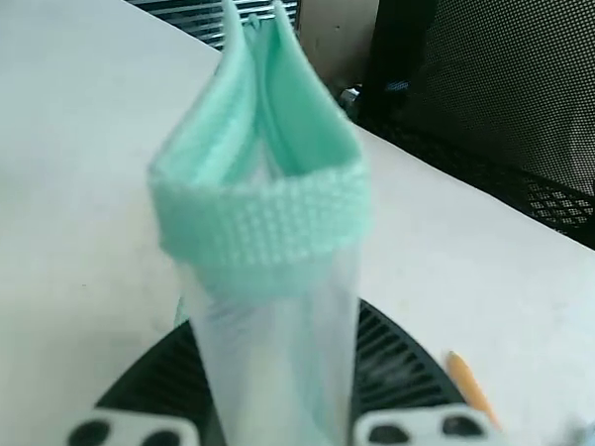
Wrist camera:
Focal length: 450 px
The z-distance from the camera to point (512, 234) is 42.5 centimetres.
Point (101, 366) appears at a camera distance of 24.0 centimetres.
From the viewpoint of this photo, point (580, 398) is 30.5 centimetres away.
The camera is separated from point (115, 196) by 33.2 centimetres.
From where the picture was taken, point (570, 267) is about 41.2 centimetres away.
